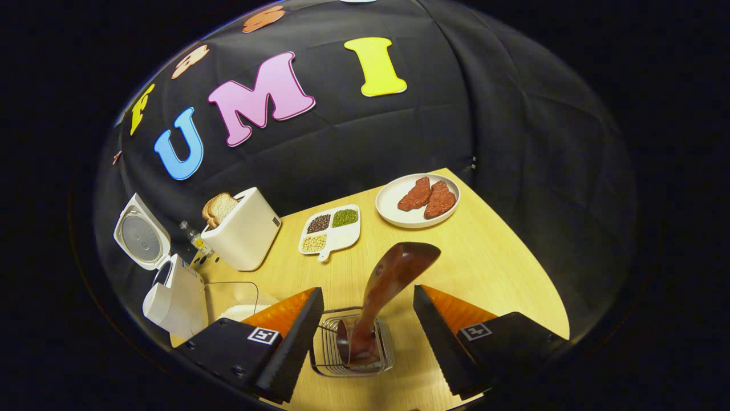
<question>Which is at a greater distance from the camera, the point at (418, 307) or the point at (458, 217)?</question>
<answer>the point at (458, 217)</answer>
<question>camera to the point at (481, 141) distance pls</question>
<answer>605 millimetres</answer>
<question>Compare the point at (474, 286) with the point at (360, 133): which one is closer to the camera?</question>
<answer>the point at (474, 286)</answer>
<question>Which is further off, the point at (363, 97) or the point at (401, 142)?</question>
<answer>the point at (401, 142)</answer>
<question>Measure the straight-line distance from the point at (360, 133) to the point at (418, 307).</question>
<answer>590 millimetres</answer>
<question>The point at (363, 97) and the point at (401, 142): distance?</question>
<answer>229 millimetres</answer>
